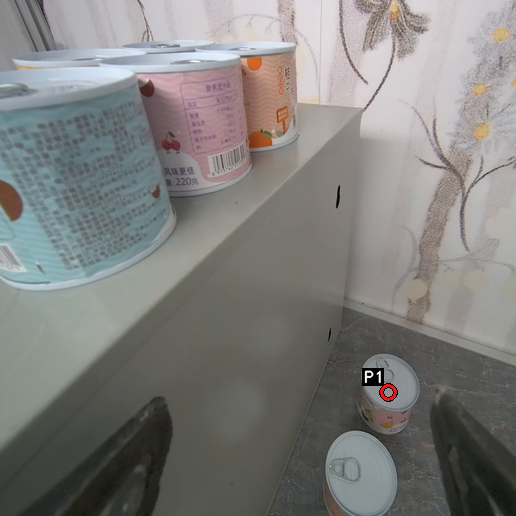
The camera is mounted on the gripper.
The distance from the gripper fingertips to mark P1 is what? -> 331mm
